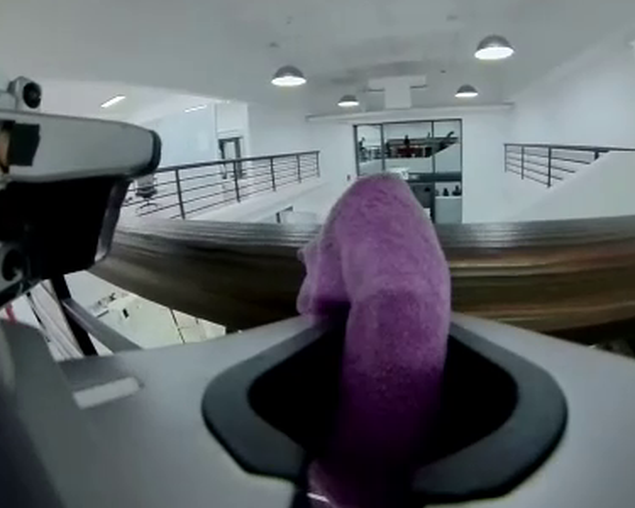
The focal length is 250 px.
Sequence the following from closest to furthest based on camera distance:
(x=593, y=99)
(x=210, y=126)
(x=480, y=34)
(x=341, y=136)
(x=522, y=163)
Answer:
1. (x=593, y=99)
2. (x=480, y=34)
3. (x=522, y=163)
4. (x=210, y=126)
5. (x=341, y=136)

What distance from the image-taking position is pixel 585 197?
100.1 cm

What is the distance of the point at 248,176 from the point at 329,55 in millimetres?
3209

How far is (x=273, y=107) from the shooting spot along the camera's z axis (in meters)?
5.652

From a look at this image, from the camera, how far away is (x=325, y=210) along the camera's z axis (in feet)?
27.391

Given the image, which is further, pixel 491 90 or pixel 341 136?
pixel 341 136

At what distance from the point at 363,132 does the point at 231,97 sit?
14.357 ft

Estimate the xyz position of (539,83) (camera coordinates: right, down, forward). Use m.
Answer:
(3.990, -2.988, 2.763)

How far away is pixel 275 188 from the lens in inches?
240.63

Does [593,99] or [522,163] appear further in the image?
[522,163]

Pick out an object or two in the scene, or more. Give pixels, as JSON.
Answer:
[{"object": "cloth", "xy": [383, 283]}]

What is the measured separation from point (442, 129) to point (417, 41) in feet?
10.434

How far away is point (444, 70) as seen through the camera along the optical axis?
456.1 cm

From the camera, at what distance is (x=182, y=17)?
8.250 feet

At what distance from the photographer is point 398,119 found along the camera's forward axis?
20.446ft

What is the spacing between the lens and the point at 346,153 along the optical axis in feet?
24.408

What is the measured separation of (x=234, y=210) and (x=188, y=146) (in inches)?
103.80

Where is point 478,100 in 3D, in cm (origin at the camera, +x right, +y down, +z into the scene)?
(418.6, -399.4, 498.4)
